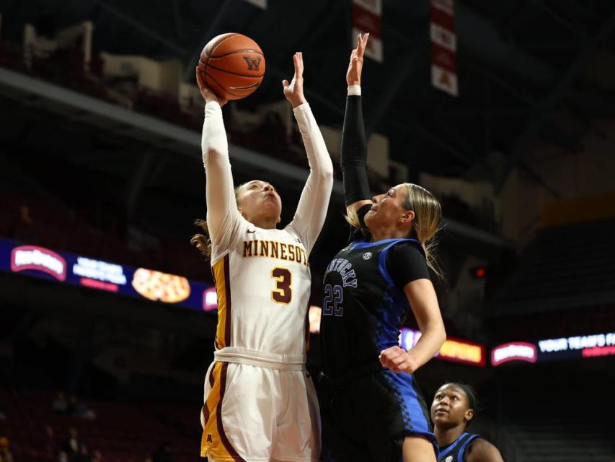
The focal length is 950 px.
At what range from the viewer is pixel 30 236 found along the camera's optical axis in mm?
15566

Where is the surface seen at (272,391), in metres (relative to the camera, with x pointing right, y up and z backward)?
(-0.13, -0.62, -3.70)

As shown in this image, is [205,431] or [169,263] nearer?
[205,431]

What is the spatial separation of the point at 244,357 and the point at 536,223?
2482 cm

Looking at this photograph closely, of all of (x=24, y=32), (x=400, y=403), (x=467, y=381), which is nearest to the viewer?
(x=400, y=403)

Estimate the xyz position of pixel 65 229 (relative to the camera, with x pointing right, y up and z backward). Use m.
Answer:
(-4.27, 0.03, -16.78)

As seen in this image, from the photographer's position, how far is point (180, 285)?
1715cm

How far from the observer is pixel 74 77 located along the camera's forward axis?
17.5 m

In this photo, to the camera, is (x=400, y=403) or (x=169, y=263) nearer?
(x=400, y=403)

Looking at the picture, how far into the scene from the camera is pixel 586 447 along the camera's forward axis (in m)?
21.8

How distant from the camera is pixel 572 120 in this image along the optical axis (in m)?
28.4

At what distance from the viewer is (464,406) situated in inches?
205

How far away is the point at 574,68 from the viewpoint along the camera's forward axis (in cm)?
2594

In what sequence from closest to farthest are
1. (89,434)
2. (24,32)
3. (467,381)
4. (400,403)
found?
1. (400,403)
2. (89,434)
3. (24,32)
4. (467,381)

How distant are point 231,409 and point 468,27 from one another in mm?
21649

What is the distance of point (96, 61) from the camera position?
1888cm

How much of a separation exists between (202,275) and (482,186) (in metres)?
11.3

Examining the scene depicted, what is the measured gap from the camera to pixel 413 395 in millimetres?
3617

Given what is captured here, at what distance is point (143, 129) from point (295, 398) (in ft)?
49.5

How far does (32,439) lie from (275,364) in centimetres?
1200

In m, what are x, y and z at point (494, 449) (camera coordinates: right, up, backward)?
(0.95, -1.10, -4.81)

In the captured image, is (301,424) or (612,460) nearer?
(301,424)

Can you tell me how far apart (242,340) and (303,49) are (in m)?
20.8
